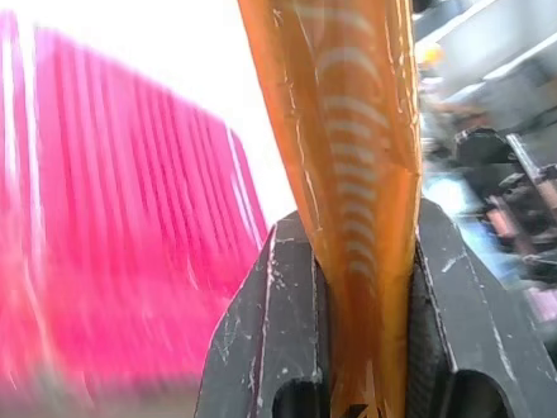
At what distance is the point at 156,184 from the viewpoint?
0.657ft

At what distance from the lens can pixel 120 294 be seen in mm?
151

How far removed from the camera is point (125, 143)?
0.199m

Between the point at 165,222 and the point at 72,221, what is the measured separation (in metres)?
0.045

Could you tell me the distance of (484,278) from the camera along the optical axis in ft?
0.207

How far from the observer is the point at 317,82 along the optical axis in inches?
2.26

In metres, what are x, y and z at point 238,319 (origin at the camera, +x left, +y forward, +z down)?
(0.005, 0.062, 0.014)

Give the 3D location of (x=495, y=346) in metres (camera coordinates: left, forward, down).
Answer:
(-0.025, 0.057, 0.016)

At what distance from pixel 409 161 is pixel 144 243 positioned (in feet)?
0.430

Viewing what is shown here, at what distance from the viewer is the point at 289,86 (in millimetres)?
58

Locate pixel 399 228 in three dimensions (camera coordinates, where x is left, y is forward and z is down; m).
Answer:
(-0.015, 0.062, 0.002)

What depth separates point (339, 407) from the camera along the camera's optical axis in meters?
0.069

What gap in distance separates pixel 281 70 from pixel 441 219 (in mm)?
32

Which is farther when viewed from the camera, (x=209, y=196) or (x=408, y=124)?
(x=209, y=196)

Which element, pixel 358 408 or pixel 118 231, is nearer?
pixel 358 408

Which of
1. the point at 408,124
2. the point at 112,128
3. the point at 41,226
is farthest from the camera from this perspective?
the point at 112,128

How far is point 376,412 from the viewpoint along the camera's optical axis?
2.65 inches

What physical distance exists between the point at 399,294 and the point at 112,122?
0.535 ft

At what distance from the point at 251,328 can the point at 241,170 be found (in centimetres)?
21.0

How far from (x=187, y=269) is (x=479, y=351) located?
141 millimetres

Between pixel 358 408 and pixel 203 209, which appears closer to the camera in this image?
pixel 358 408

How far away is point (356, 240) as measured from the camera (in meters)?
0.062

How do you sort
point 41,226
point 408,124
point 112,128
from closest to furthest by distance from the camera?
point 408,124, point 41,226, point 112,128
